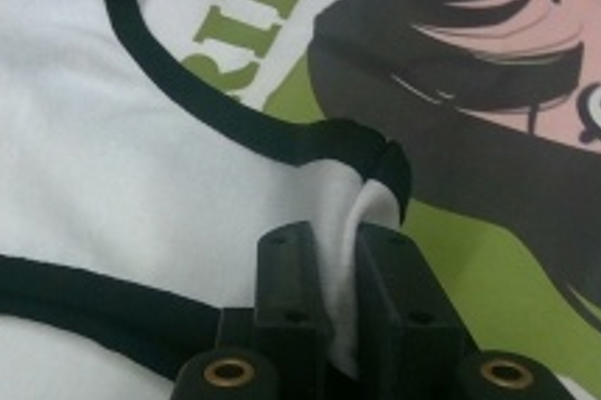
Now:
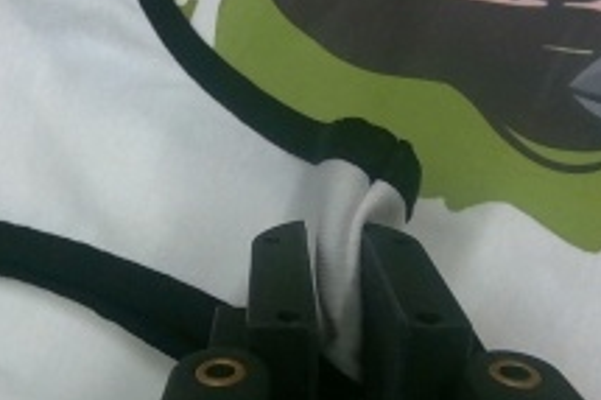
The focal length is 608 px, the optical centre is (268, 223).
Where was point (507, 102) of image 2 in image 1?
[571, 258]
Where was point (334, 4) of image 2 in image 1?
[386, 122]
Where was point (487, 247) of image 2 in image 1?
out of view
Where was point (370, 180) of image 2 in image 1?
moved
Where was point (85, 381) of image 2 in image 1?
out of view
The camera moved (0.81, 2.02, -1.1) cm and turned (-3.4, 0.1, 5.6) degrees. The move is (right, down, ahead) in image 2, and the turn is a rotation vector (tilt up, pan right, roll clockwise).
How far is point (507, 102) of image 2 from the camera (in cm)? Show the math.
In image 1: (571, 258)
Lens distortion: small
Corrected for the turn = (571, 258) rotated by (3.4, -0.1, -5.6) degrees = (570, 192)
Shift in y = 192 − 102 = 90 px
Pixels from centre = 192 − 223 = -31 px
Depth = (focal length × move down − pixels from centre × move ahead) ÷ shift = (608 × 2.02 − (-31) × (-1.1)) ÷ 90 = (1228.16 − 34.1) ÷ 90 = 1194.06 ÷ 90 = 13.3 cm
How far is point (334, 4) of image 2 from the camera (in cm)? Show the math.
In image 1: (386, 122)
Lens distortion: small
Corrected for the turn = (386, 122) rotated by (3.4, -0.1, -5.6) degrees = (374, 73)
Shift in y = 73 − 4 = 69 px
Pixels from centre = 73 − 223 = -150 px
Depth = (focal length × move down − pixels from centre × move ahead) ÷ shift = (608 × 2.02 − (-150) × (-1.1)) ÷ 69 = (1228.16 − 165) ÷ 69 = 1063.16 ÷ 69 = 15.4 cm
